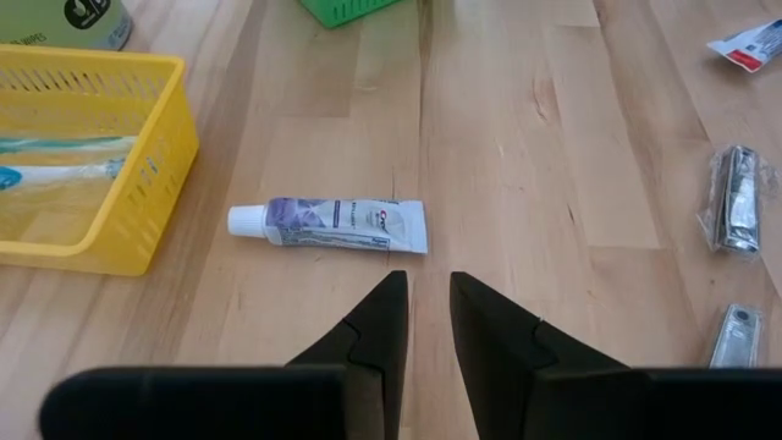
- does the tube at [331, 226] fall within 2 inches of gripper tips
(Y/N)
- N.
